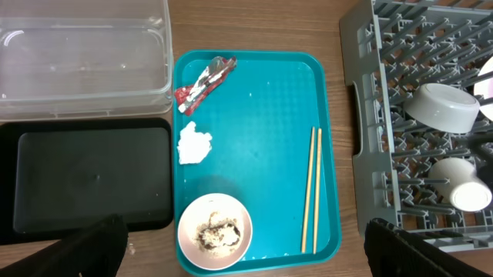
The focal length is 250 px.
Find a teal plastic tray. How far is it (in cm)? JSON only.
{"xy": [259, 114], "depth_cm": 49.7}
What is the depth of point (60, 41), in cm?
45.5
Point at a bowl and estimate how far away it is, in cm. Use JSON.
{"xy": [211, 204], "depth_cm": 43.2}
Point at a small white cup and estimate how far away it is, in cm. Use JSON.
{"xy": [466, 191], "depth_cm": 41.9}
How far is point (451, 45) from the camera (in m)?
0.53
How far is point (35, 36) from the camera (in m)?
0.45
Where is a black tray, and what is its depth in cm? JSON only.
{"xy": [86, 168], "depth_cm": 43.1}
